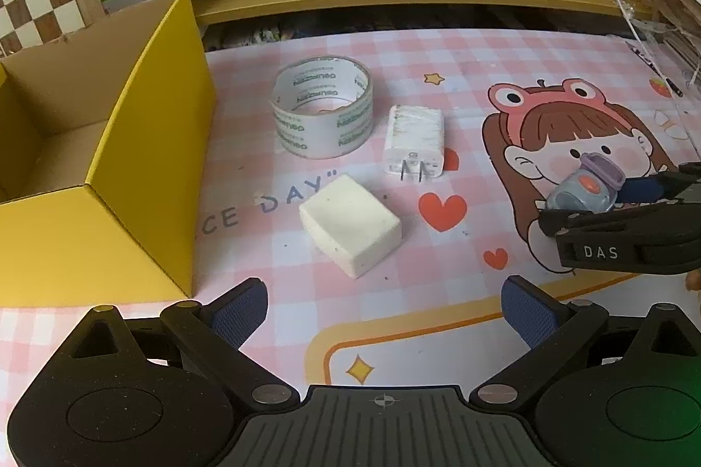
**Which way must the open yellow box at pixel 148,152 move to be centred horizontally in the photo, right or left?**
right

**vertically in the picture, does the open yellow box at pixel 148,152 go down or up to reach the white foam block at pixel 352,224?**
down

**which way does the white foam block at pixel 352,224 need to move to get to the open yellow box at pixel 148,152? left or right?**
left

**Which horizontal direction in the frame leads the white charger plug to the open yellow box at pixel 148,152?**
left

